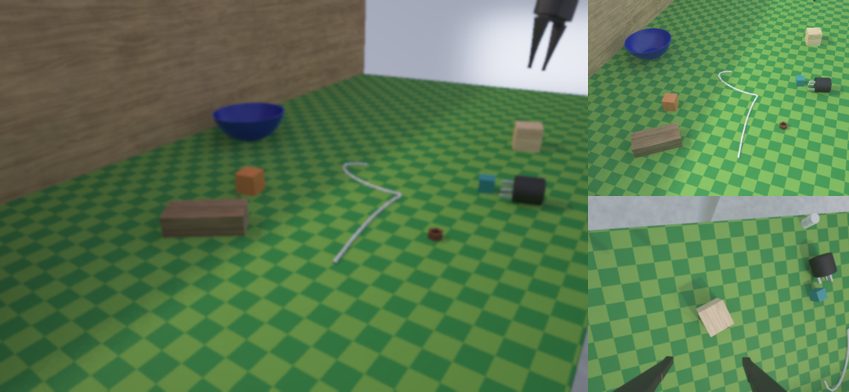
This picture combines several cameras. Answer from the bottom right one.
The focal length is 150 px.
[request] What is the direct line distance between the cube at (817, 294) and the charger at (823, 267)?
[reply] Approximately 0.060 m.
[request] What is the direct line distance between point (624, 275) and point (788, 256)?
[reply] Approximately 0.334 m.
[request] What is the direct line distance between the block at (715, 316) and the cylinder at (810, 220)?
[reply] Approximately 0.279 m.
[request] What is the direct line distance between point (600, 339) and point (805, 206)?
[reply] Approximately 1.794 m.
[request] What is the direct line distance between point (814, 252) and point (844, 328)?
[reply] Approximately 0.211 m.
